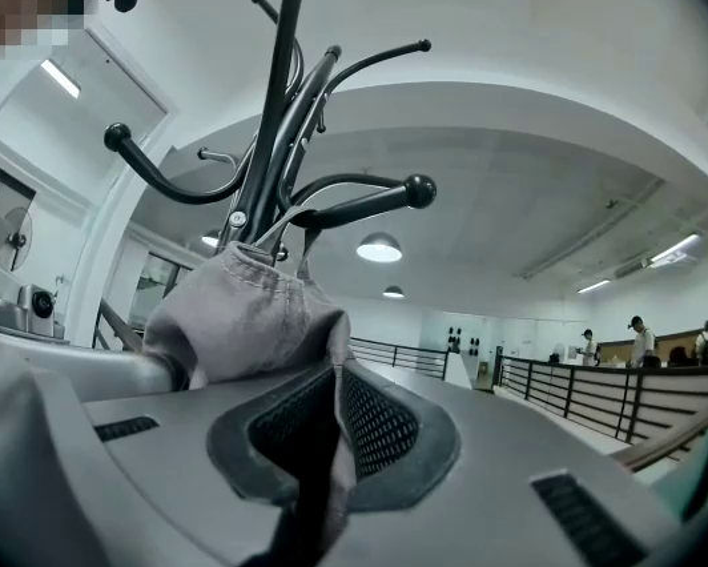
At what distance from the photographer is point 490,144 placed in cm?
176.3

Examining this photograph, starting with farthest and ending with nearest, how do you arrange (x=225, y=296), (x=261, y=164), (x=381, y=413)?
(x=261, y=164)
(x=225, y=296)
(x=381, y=413)

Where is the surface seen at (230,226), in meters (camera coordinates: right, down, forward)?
(-0.089, -0.040, 0.126)

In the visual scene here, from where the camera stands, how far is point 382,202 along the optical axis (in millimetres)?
112

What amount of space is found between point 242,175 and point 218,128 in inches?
44.70

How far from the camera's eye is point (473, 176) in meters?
2.256

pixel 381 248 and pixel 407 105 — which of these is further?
pixel 381 248

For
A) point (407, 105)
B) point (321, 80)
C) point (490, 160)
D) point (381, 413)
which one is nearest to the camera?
point (381, 413)

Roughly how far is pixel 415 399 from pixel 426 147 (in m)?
2.637

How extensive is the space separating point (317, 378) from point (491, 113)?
985 mm

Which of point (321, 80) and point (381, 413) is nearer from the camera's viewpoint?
point (381, 413)

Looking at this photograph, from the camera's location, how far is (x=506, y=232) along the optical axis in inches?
124.08

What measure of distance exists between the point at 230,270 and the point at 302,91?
0.752 feet

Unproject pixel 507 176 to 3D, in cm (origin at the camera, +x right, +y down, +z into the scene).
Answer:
(206.9, -134.9, 210.1)

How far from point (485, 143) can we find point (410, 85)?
201.3 cm

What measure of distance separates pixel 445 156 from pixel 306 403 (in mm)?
2776

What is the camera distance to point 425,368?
5490mm

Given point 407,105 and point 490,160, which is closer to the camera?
point 407,105

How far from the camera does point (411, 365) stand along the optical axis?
5.606 m

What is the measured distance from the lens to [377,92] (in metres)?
0.557

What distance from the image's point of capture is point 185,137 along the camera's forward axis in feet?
2.776

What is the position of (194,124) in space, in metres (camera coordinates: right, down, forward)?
(-1.056, -1.046, 0.854)

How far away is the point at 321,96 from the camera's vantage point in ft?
0.574
